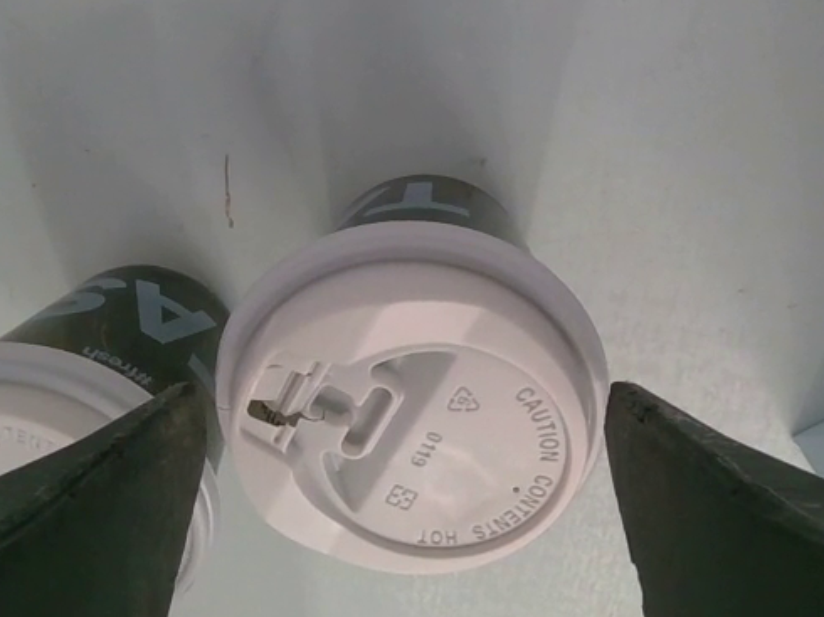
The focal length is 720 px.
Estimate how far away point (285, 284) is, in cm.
14.8
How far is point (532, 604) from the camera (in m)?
0.327
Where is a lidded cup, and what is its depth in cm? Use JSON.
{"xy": [436, 468], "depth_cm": 16.3}
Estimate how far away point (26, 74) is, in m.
0.227
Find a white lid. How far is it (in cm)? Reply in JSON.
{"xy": [419, 411], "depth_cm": 15.6}
